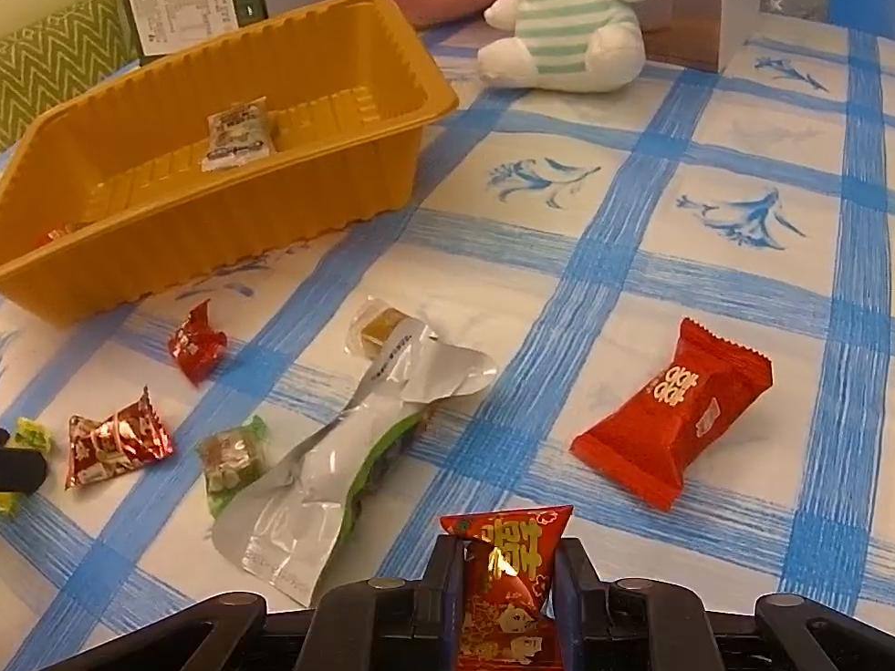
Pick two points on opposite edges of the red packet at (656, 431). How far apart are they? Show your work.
Actual size ≈ 6.4 cm
Endpoints: (614, 483), (731, 341)
Size in the image = sqrt((731 - 614)^2 + (483 - 341)^2) = 184 px
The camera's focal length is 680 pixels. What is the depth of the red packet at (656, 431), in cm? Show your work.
Distance = focal length * actual size / size in the image = 680 * 6.4 / 184 = 23.7 cm
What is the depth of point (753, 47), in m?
0.475
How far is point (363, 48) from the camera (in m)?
0.419
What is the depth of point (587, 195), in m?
0.341
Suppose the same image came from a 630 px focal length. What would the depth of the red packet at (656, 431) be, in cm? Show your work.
Distance = focal length * actual size / size in the image = 630 * 6.4 / 184 = 21.9 cm
